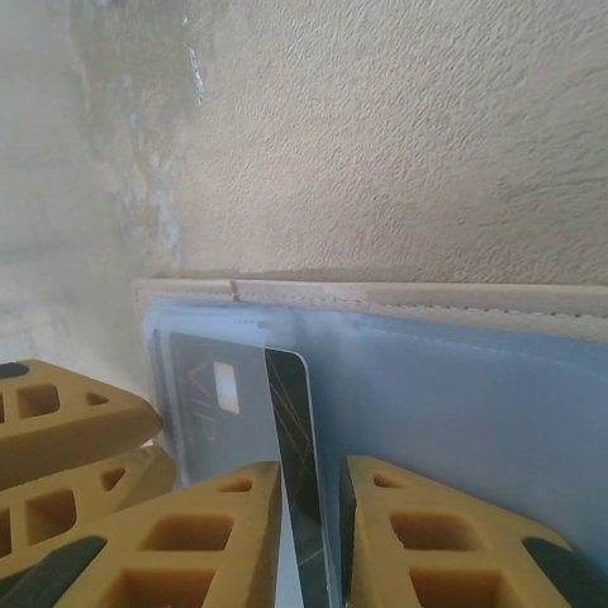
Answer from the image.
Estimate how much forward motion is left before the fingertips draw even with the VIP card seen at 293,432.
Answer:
0.011 m.
